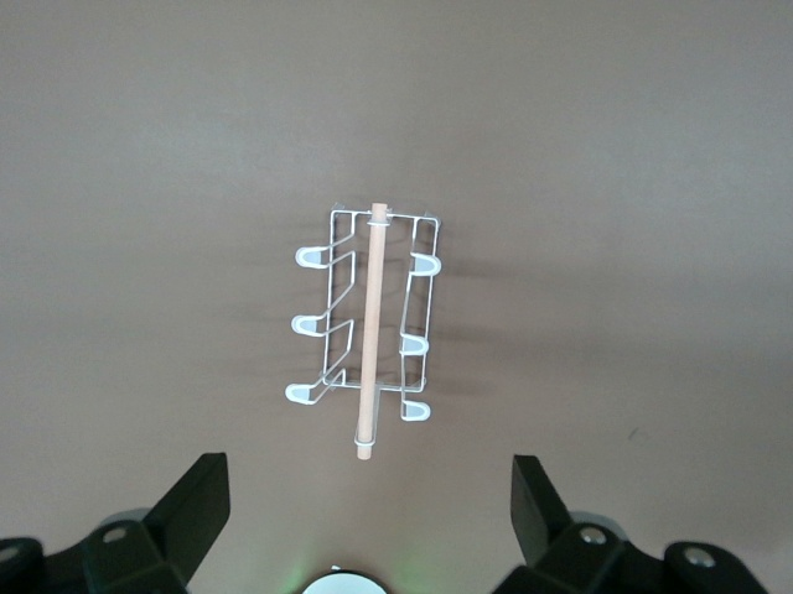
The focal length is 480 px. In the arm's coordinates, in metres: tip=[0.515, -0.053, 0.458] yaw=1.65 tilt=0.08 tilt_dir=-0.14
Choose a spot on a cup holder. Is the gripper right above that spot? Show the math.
Cup holder: at (367, 322)
Where the gripper would land: (398, 292)
Offset right in the picture ≈ -0.025 m
Offset up in the picture ≈ -0.002 m
Picture right, in the arm's axes = (cos(yaw), sin(yaw)) = (cos(1.65), sin(1.65)) = (-0.079, 0.997)
Picture up, in the arm's axes = (-sin(yaw), cos(yaw)) = (-0.997, -0.079)
Move = offset right · picture right + offset up · picture up = -0.025 · (-0.079, 0.997) + (-0.002) · (-0.997, -0.079) = (0.004, -0.025) m
Target = tip + move = (0.515, -0.053) + (0.004, -0.025) = (0.519, -0.078) m
Distance to move = √(0.004² + (-0.025)²) = 0.025 m
Lined up (within 0.02 m)? 0.025 ≥ 0.02, so no
